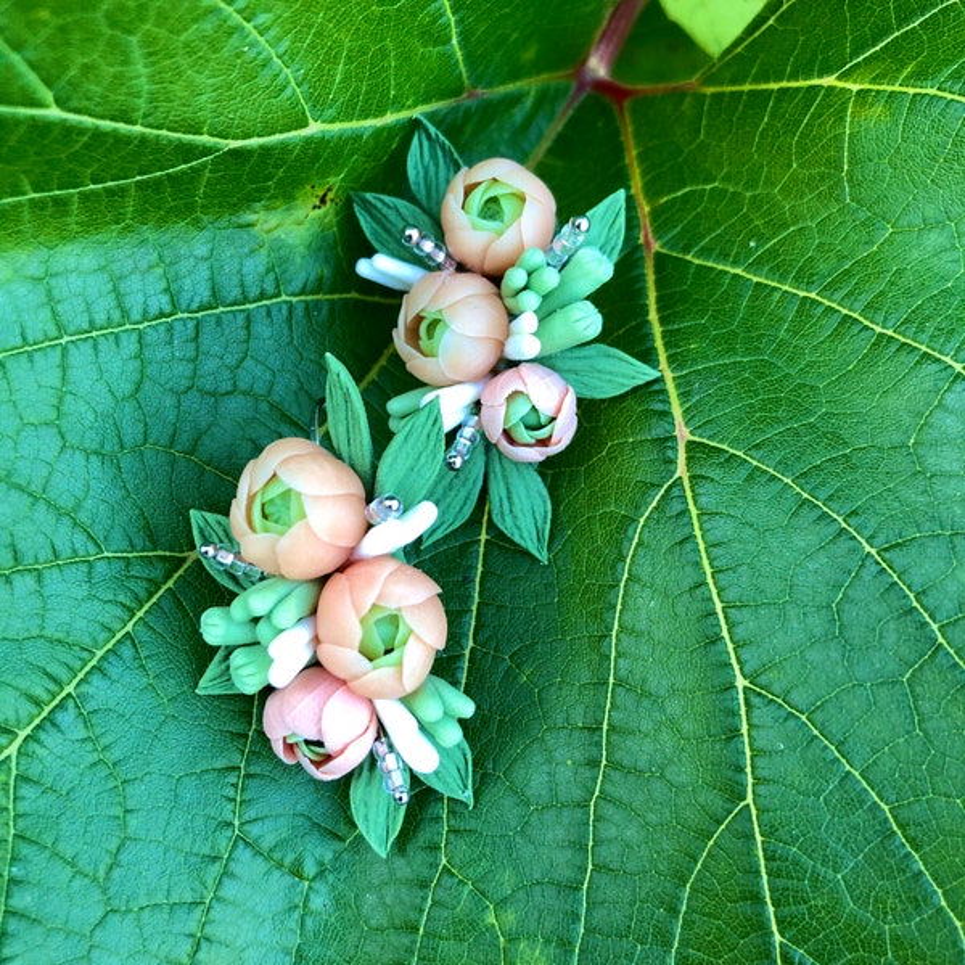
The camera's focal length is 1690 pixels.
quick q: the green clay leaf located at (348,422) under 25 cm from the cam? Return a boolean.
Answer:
True
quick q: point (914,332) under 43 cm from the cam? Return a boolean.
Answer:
True
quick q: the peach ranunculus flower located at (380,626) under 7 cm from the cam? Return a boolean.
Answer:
False
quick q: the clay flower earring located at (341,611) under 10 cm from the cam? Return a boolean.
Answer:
False
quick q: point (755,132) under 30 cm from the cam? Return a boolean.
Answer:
True
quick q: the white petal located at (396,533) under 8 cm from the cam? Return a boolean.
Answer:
False
